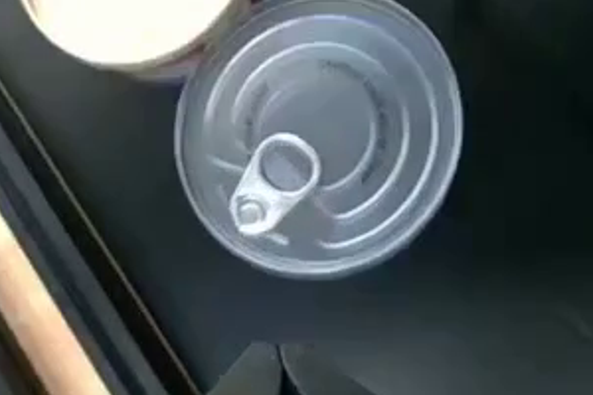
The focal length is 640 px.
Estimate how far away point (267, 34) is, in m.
0.200
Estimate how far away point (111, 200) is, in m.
0.247
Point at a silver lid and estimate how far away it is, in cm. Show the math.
Pixel: (319, 119)
Edge pixels: (217, 239), (427, 29)
Span in the image = sqrt((427 - 217)^2 + (239 - 29)^2) = 297 px
Real span: about 8.9 cm
Distance = focal length * real span / span in the image = 640 * 8.9 / 297 = 19.2 cm
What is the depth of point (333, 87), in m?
0.195
